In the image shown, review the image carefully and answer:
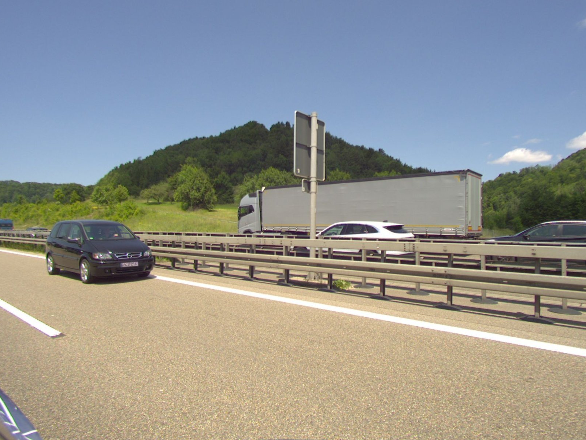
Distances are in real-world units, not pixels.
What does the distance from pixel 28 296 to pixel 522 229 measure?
19299 millimetres

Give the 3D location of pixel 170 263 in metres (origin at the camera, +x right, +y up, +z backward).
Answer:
(-4.98, -1.73, -14.79)

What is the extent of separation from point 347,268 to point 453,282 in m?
2.17

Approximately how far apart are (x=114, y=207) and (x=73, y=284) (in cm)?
7579

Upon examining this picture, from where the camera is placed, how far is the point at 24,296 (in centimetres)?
770

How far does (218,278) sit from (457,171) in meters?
12.7

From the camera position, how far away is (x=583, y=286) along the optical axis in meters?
5.11

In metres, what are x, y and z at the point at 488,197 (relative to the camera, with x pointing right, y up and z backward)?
(8.75, 0.99, -16.40)

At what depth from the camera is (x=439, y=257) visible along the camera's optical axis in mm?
8320

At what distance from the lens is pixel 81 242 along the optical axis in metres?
9.90

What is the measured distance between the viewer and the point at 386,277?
6.96 metres

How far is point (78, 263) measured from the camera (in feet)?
30.7

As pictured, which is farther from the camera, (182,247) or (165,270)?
(182,247)

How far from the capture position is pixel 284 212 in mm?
25241

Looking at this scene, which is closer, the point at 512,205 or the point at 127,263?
the point at 127,263

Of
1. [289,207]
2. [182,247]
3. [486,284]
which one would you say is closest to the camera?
[486,284]

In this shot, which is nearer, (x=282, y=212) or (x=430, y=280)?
(x=430, y=280)

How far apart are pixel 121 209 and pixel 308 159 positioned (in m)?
76.3

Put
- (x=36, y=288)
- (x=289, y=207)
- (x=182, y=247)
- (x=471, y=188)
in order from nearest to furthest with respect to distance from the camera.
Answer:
(x=36, y=288) < (x=182, y=247) < (x=471, y=188) < (x=289, y=207)

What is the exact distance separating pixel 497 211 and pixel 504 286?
12.0 metres

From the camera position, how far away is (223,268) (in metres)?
13.0

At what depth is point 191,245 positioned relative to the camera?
13873 mm

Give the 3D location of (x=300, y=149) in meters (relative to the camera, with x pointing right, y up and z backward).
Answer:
(0.19, 1.74, -9.23)
